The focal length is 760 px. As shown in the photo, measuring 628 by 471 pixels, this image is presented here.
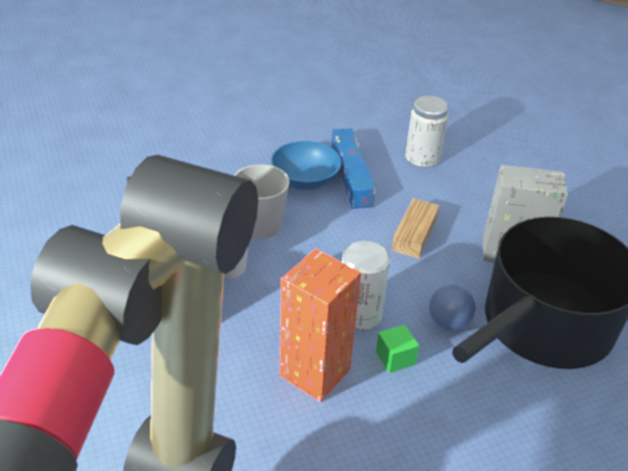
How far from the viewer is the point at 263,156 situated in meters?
1.421

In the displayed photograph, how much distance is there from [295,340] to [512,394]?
0.309 metres

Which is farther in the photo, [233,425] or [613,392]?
[613,392]

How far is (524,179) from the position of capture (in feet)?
3.740

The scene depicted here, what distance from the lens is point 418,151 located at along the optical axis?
138.9 cm

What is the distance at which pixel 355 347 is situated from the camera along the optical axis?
1078mm

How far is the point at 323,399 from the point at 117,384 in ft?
0.906

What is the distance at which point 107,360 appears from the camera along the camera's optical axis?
0.560 meters

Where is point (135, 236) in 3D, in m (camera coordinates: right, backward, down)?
(-0.139, -0.593, 0.001)

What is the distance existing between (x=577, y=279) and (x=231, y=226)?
0.764m

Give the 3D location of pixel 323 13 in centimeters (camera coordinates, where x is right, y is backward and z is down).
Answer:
(2.3, -189.2, -55.4)

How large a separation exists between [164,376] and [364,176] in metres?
0.719

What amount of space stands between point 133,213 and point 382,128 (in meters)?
0.979

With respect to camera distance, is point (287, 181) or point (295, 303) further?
point (287, 181)

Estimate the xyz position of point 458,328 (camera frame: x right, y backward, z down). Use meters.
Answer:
(0.206, -1.082, 0.132)

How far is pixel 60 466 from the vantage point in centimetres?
50.2

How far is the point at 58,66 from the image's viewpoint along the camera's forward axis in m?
1.644

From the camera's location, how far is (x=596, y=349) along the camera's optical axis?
1044 millimetres

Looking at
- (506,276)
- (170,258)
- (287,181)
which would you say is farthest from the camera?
(287,181)

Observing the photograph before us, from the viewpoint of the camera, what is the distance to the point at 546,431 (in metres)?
0.985

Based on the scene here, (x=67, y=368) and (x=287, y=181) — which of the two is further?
(x=287, y=181)

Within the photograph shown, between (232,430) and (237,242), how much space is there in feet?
1.402

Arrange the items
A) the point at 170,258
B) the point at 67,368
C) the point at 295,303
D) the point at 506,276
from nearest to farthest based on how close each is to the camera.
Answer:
the point at 67,368
the point at 170,258
the point at 295,303
the point at 506,276
